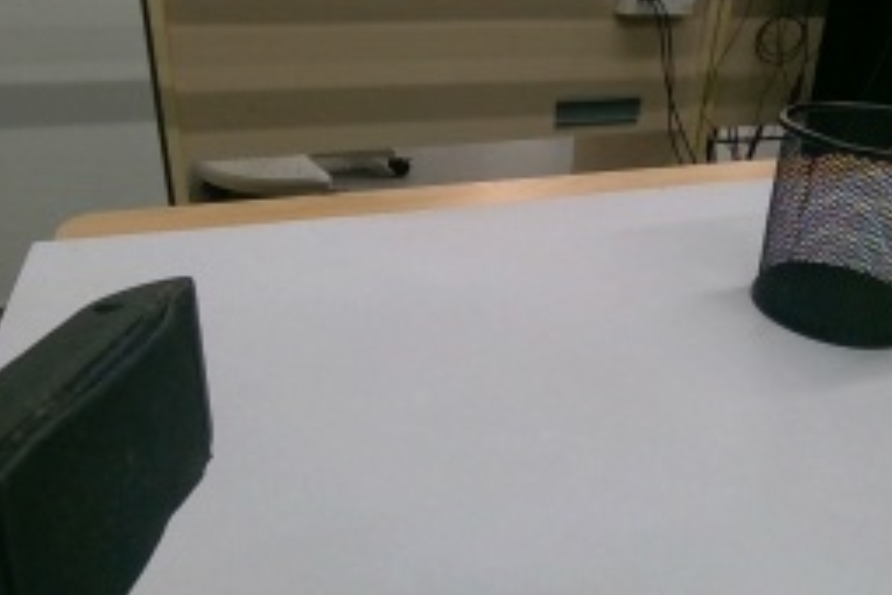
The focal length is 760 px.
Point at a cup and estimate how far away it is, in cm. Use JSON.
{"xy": [872, 159], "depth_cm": 32.5}
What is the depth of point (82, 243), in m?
0.428
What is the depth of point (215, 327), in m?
0.353
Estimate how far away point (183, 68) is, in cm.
137.9
